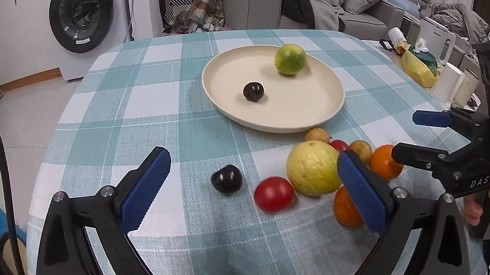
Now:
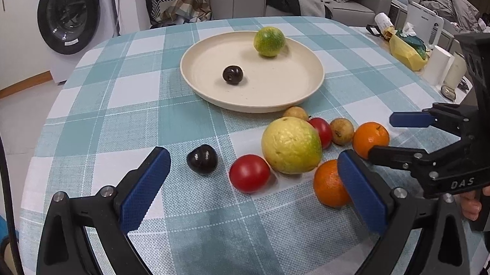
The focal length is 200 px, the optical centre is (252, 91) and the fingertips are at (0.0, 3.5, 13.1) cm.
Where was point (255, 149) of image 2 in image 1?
[278, 170]
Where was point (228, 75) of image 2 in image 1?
[248, 92]
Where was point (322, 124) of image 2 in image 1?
[342, 146]
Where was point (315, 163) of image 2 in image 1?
[337, 186]
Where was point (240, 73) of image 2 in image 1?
[261, 90]
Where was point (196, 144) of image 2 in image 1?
[218, 162]
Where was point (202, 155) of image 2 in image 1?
[227, 175]
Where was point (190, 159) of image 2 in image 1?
[214, 179]
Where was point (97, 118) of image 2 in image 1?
[112, 128]
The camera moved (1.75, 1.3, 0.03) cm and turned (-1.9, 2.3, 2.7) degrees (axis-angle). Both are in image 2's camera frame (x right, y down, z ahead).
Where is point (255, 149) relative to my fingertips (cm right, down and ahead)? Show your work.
Same point in image 1: (278, 170)
Lens distortion: too large to triangulate
Depth ≈ 18.4 cm
Right of the camera ≈ 0.3 cm
Down from the camera ≈ 5.6 cm
Offset = (right, down, depth) - fingertips = (0.3, 5.6, 18.4) - (0.0, 3.5, 13.1) = (0.3, 2.1, 5.3) cm
Between the fingers? no
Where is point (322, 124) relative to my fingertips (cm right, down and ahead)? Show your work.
Same point in image 1: (342, 146)
Lens distortion: too large to triangulate
Depth ≈ 18.0 cm
Right of the camera ≈ 6.7 cm
Down from the camera ≈ 3.2 cm
Offset = (right, down, depth) - fingertips = (6.7, 3.2, 18.0) - (0.0, 3.5, 13.1) = (6.7, -0.3, 4.9) cm
Between the fingers? no
